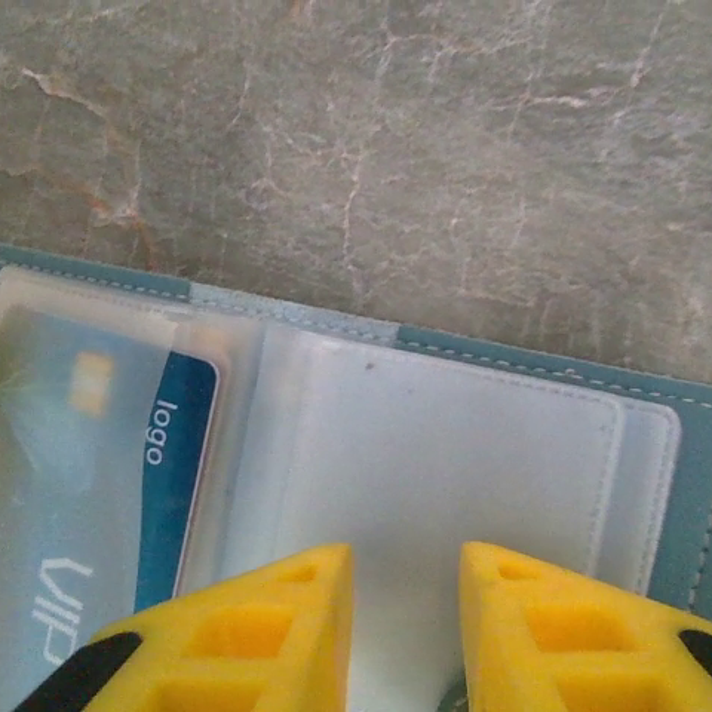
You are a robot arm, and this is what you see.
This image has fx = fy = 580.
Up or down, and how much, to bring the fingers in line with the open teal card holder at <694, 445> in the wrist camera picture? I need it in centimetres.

up by 2

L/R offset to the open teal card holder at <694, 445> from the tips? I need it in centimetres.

right by 5

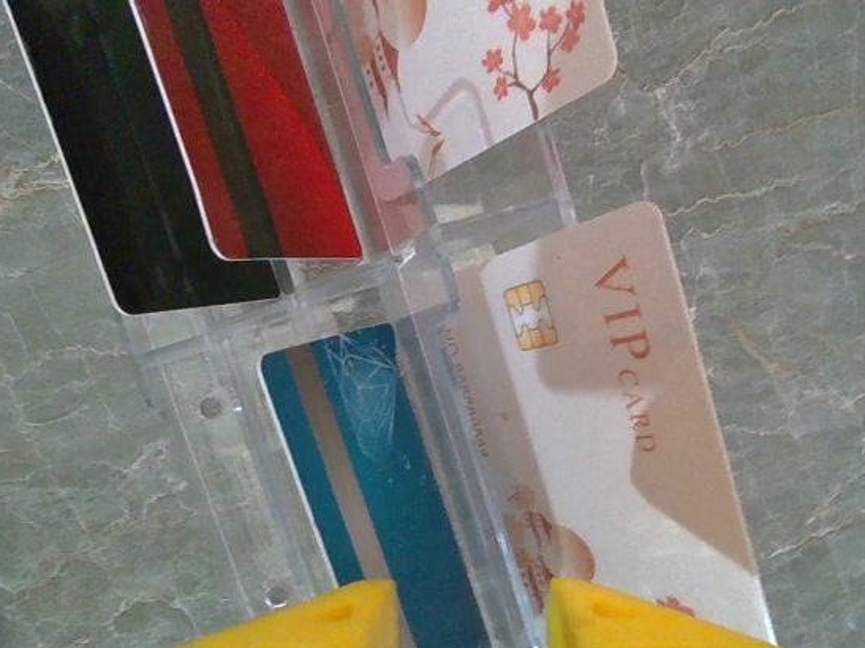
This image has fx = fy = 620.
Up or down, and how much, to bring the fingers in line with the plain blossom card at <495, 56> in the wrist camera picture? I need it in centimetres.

up by 7

